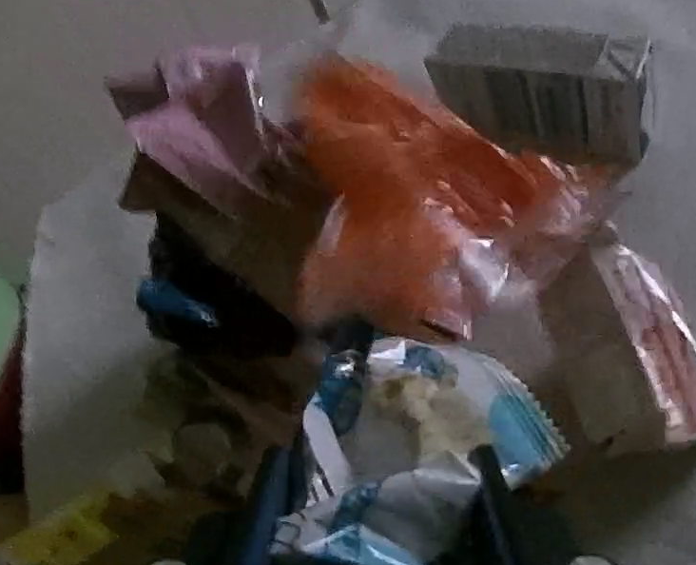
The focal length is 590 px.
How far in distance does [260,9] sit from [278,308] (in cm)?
61.3

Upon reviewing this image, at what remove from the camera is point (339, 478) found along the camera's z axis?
0.12 m

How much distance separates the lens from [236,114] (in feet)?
0.69

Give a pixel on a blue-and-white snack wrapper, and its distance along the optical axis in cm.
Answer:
(411,439), 12.0 cm

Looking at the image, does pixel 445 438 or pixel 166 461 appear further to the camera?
pixel 166 461

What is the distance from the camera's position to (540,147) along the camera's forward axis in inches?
11.02

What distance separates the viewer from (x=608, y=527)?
173mm

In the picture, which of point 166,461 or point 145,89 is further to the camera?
point 145,89

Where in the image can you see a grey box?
(545,89)

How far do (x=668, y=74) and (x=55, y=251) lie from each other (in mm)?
436

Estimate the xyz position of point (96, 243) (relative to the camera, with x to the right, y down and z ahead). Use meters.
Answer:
(-0.181, -0.030, 0.393)

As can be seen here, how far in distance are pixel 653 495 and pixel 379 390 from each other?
116mm

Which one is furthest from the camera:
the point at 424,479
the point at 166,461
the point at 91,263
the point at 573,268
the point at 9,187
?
the point at 9,187

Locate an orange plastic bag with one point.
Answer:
(411, 174)

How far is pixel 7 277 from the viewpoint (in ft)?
1.94

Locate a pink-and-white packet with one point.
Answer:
[650, 344]

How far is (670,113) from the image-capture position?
10.24 inches

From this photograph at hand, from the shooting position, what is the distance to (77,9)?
535mm

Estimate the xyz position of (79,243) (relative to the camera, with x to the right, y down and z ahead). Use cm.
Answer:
(-20.1, -3.1, 40.3)

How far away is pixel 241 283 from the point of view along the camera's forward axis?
8.18 inches

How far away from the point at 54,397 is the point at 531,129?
309 mm
